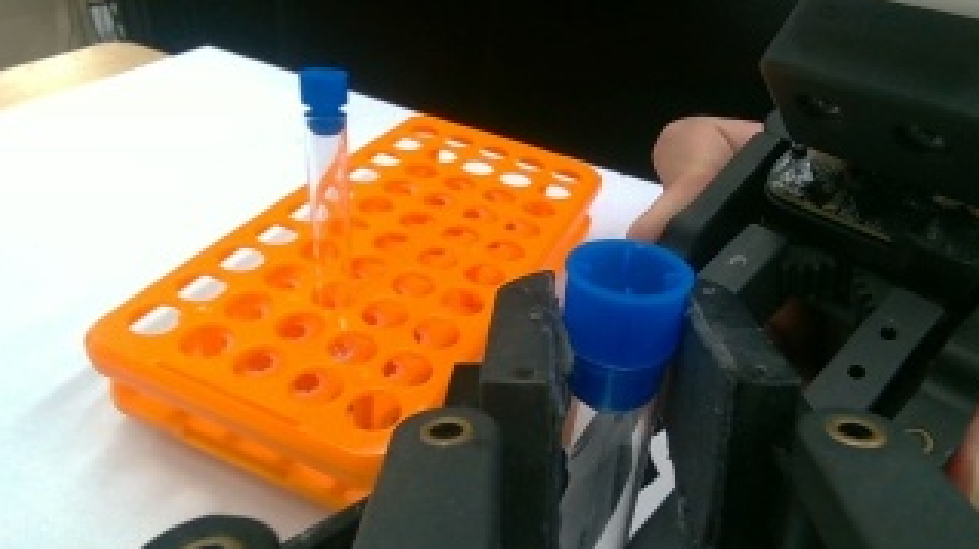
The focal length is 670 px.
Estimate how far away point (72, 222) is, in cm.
34.9
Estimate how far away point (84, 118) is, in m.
0.436
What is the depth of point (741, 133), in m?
0.179
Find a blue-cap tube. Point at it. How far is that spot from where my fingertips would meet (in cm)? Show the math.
Where the fingertips would meet: at (599, 330), depth ≈ 11.2 cm
Blue-cap tube: at (609, 314), depth ≈ 8.9 cm
Forward = object depth - fingertip depth = 8.9 - 11.2 = -2.3 cm
Right of the fingertips ≈ -0.1 cm
Down from the fingertips ≈ -0.3 cm
Straight-line distance = √(forward² + right² + down²) = √((-2.3)² + (-0.1)² + (-0.3)²) = 2.3 cm
